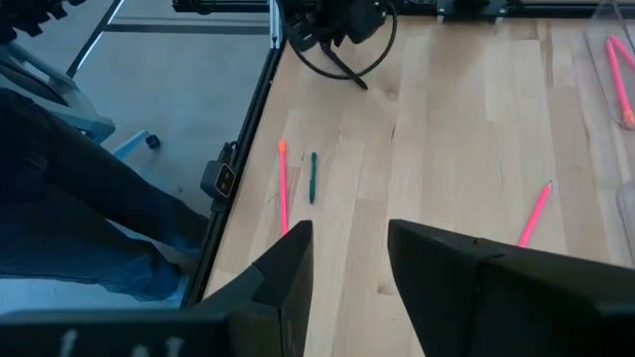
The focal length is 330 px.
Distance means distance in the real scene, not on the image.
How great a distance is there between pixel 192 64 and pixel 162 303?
1.375m

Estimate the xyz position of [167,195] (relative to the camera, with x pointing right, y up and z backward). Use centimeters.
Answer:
(-51.2, -5.8, -113.3)

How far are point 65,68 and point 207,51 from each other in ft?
3.387

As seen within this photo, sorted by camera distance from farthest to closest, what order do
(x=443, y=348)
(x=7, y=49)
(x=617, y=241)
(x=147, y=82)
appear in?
(x=147, y=82)
(x=7, y=49)
(x=617, y=241)
(x=443, y=348)

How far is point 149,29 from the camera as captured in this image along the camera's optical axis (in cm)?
224.5

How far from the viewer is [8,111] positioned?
0.636 meters

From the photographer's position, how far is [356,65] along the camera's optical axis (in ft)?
2.062

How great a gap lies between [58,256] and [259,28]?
5.625 feet

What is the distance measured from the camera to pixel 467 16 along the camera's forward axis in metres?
0.630

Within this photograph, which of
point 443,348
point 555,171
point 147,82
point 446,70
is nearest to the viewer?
point 443,348

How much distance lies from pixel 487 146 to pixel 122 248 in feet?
3.376

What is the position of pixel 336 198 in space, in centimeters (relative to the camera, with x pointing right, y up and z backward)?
(3.0, -3.1, -51.1)

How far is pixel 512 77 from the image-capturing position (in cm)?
56.2

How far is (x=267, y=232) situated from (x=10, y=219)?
0.568 m

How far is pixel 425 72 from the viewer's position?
1.954 ft

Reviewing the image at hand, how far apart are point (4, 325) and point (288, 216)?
0.478m

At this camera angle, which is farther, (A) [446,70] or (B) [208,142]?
(B) [208,142]

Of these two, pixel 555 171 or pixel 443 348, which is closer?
pixel 443 348

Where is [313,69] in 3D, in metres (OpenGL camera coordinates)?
(-0.008, 0.211, -0.637)

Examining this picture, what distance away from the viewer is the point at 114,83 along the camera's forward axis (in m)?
2.042

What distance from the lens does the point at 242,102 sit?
1789 millimetres

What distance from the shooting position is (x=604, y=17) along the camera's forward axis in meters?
0.584

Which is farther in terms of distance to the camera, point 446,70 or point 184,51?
point 184,51
